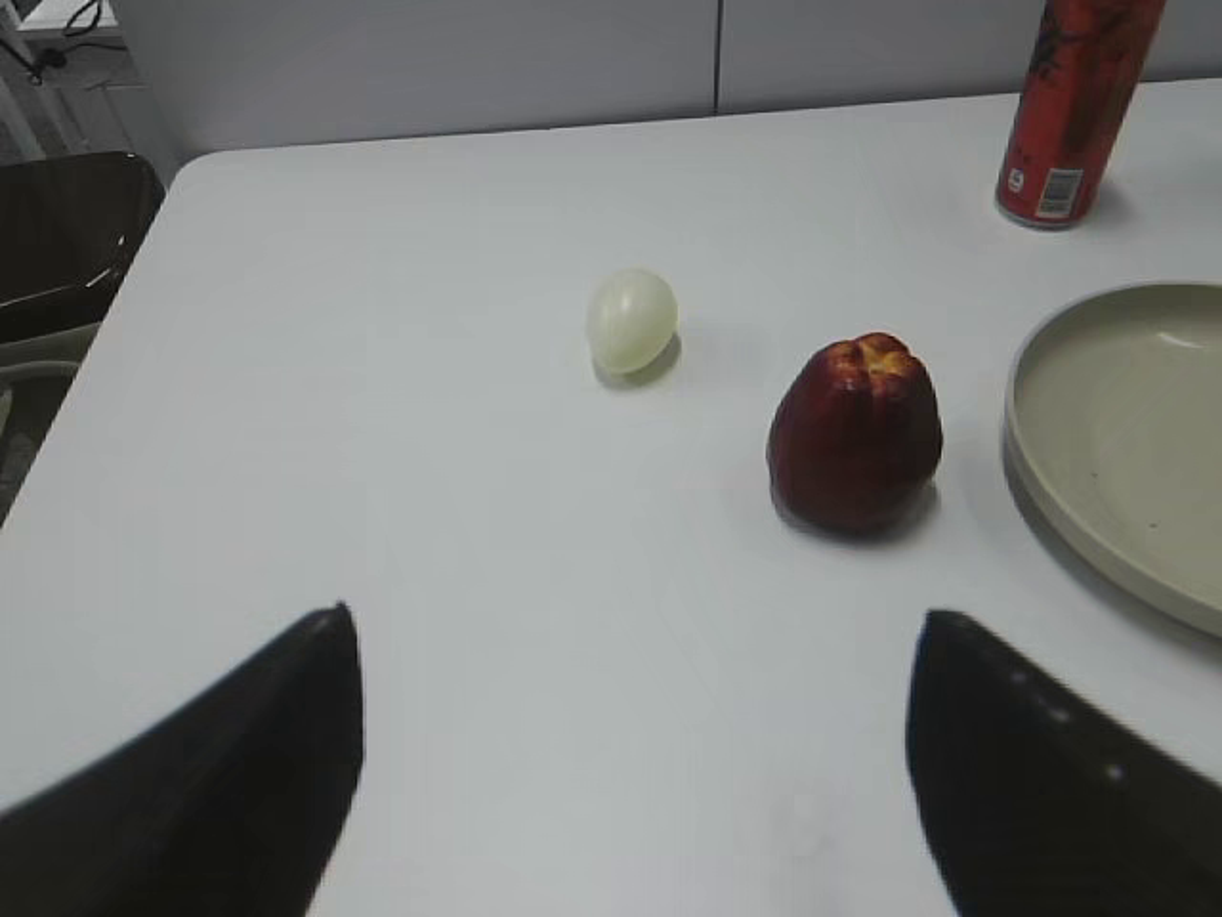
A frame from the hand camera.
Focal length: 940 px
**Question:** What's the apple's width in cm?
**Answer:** 7.0 cm wide.

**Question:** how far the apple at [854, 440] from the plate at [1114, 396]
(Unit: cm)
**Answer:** About 17.4 cm, straight-line.

